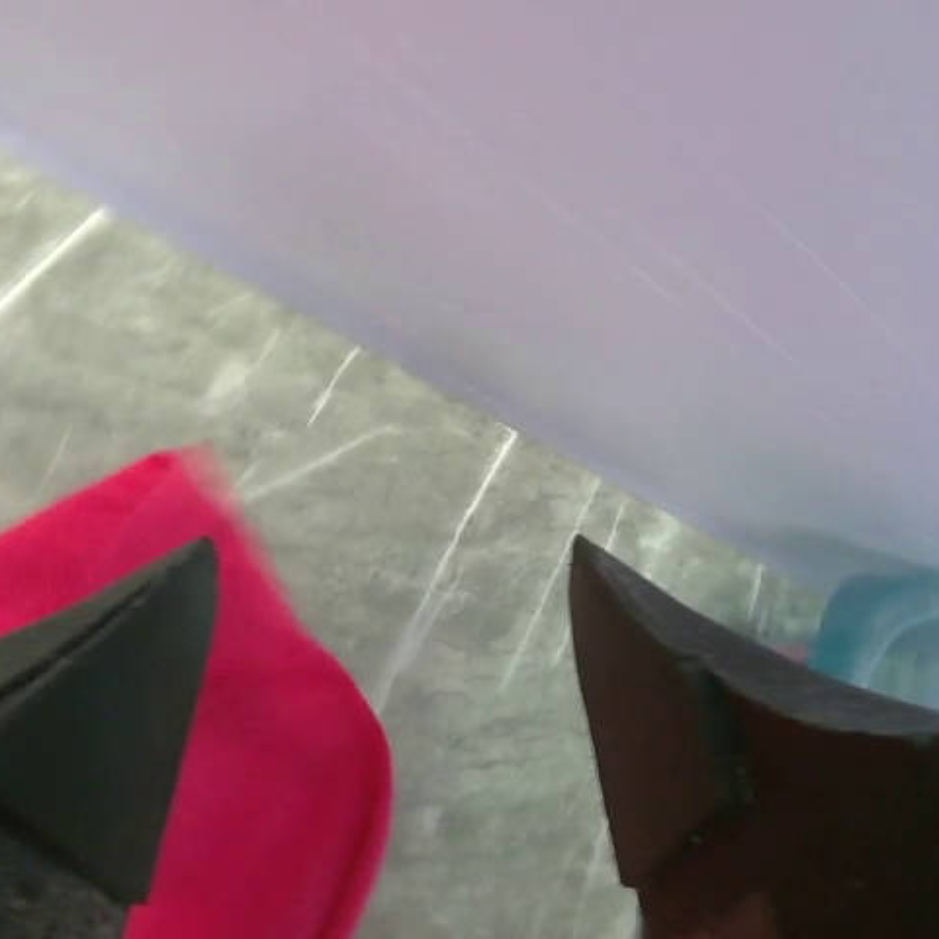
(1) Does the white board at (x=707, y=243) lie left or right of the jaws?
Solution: right
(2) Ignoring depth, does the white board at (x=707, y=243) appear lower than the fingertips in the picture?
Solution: no
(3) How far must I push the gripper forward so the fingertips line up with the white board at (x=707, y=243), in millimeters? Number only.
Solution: 69
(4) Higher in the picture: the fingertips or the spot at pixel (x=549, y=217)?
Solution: the spot at pixel (x=549, y=217)
